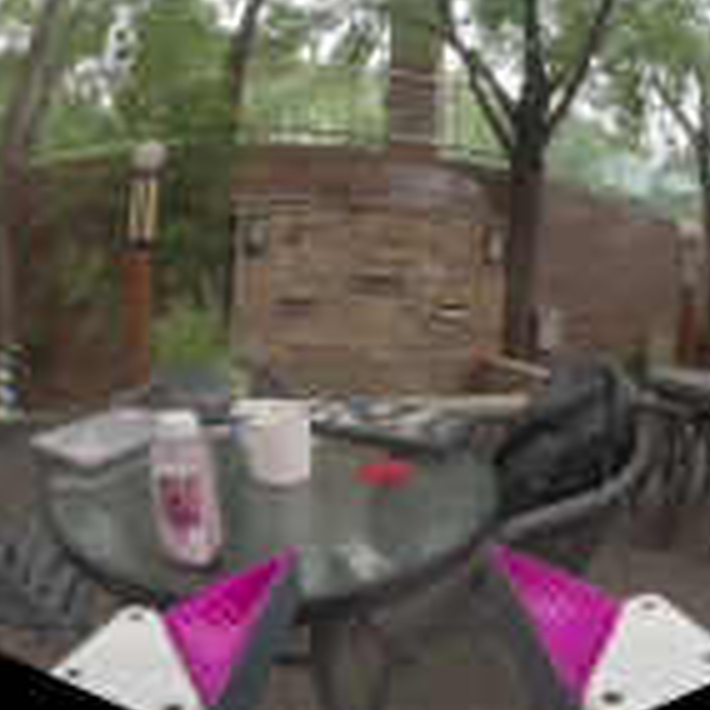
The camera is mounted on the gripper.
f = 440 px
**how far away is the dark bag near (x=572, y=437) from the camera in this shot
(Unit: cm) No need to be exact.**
The dark bag near (x=572, y=437) lies at roughly 73 cm from the camera.

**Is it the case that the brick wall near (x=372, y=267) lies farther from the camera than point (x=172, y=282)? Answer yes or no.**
Yes

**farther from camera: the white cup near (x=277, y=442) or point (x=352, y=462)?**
When the white cup near (x=277, y=442) and point (x=352, y=462) are compared by camera distance, the farther is point (x=352, y=462).

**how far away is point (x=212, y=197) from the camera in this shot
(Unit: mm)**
Measured from the camera, point (x=212, y=197) is 3134 mm away.

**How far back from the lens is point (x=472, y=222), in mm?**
The estimated depth of point (x=472, y=222) from the camera is 3923 mm.

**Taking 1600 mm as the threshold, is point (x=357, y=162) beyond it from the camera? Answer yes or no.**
Yes

